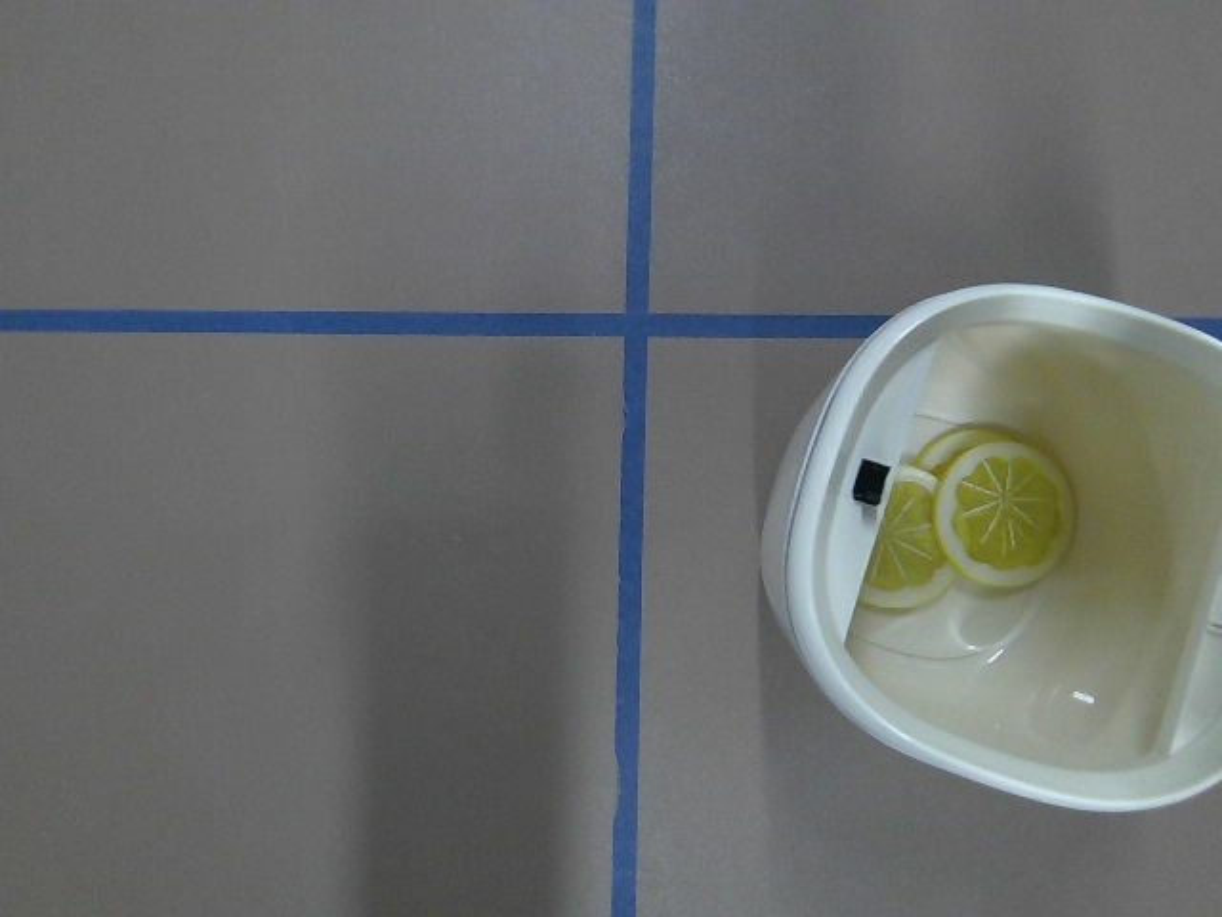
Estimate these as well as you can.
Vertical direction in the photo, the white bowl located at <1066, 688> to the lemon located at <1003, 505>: up.
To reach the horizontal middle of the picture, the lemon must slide left.
